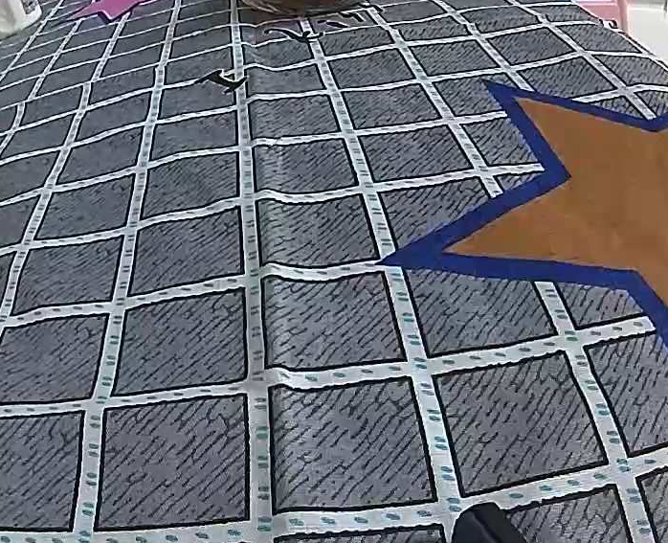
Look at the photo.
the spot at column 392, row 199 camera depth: 0.20m
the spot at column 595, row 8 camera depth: 1.51m
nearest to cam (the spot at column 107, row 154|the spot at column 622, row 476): the spot at column 622, row 476
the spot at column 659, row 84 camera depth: 0.24m
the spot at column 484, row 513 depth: 0.10m
